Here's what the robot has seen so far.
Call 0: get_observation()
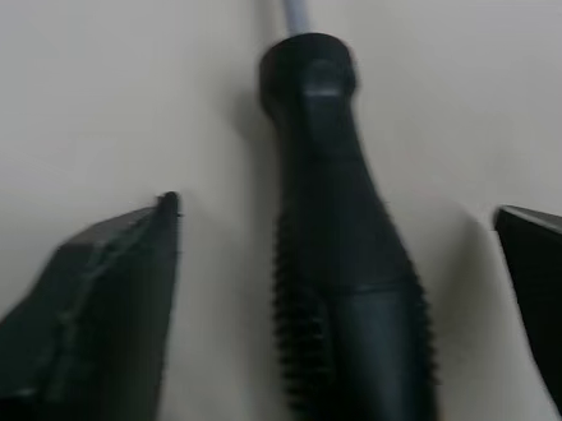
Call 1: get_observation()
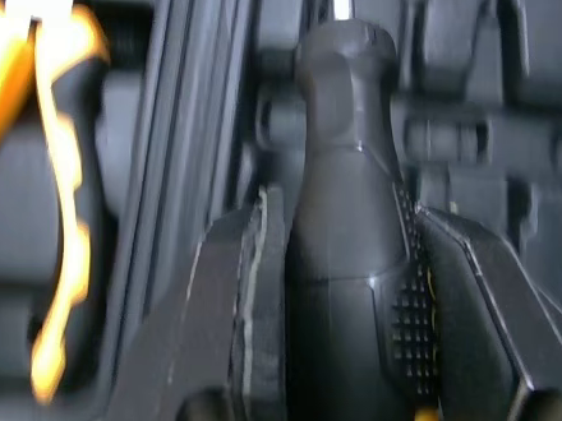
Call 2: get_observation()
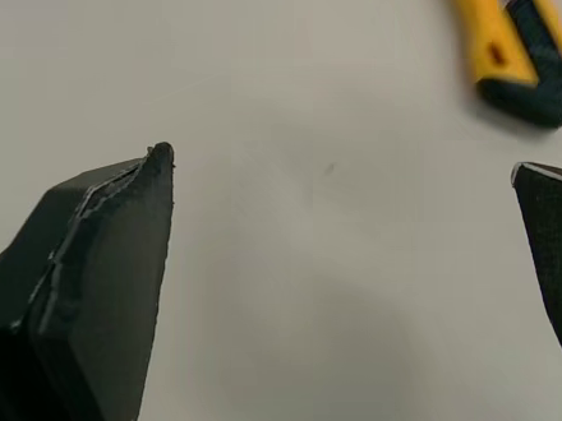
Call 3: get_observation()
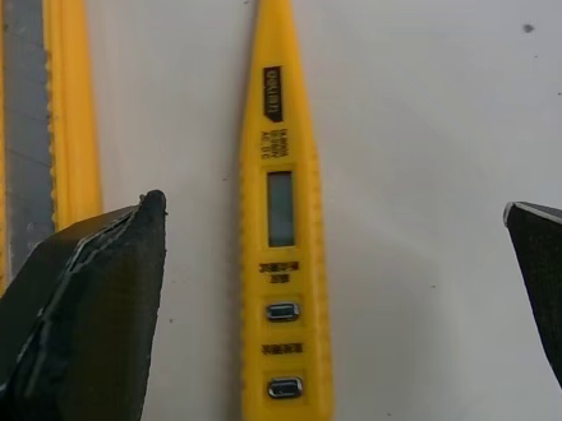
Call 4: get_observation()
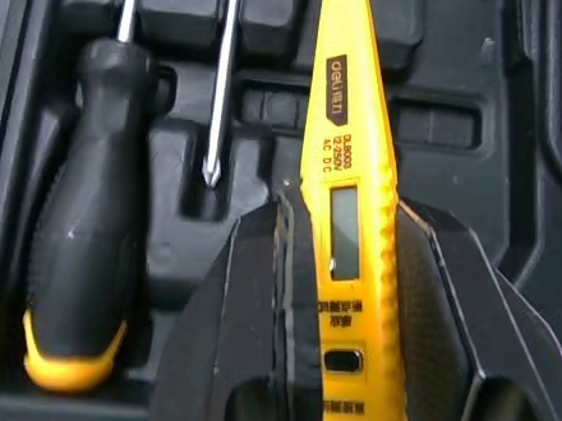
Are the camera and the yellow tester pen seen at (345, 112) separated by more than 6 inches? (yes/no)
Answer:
no
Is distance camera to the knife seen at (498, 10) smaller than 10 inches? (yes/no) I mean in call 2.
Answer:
yes
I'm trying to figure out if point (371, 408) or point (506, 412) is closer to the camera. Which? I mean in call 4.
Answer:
point (506, 412)
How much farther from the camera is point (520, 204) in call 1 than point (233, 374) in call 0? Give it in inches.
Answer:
1.6 inches
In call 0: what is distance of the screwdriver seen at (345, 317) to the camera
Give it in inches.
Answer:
2.9 inches
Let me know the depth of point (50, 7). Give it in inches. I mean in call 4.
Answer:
5.0 inches
